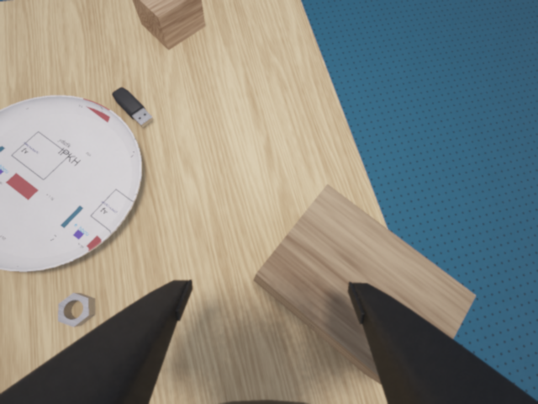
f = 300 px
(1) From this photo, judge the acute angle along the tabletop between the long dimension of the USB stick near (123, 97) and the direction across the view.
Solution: approx. 45°
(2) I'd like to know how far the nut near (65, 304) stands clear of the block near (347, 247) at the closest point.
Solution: approx. 11.3 cm
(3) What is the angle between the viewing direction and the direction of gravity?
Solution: approx. 18°
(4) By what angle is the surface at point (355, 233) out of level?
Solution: approx. 0°
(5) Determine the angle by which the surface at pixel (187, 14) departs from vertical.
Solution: approx. 0°
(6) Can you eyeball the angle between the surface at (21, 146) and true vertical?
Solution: approx. 90°
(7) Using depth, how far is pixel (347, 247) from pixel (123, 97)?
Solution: approx. 22.0 cm
